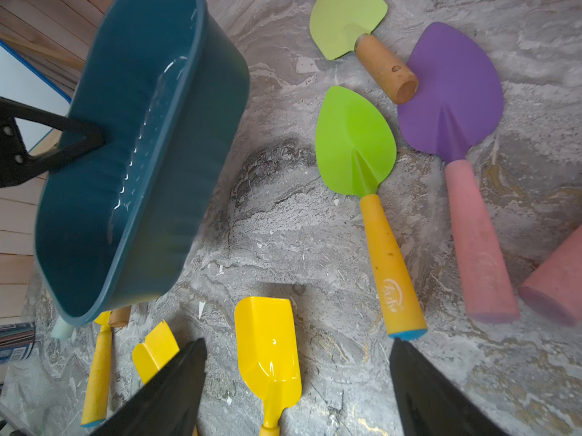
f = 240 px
Which is closer to where the photo was taken from, the green shovel near (354, 144) or the spot at (101, 355)?
green shovel near (354, 144)
Which is further into the scene, the spot at (254, 176) or the spot at (519, 128)?
spot at (254, 176)
Tell me the distance from the viewpoint to the spot at (142, 353). I need it in inches. Roughly is fine. Just the number.
12
Please tell me the depth of the spot at (199, 422) as seen from the camera. I need it in inches. Roughly is fine. Just the number.
11
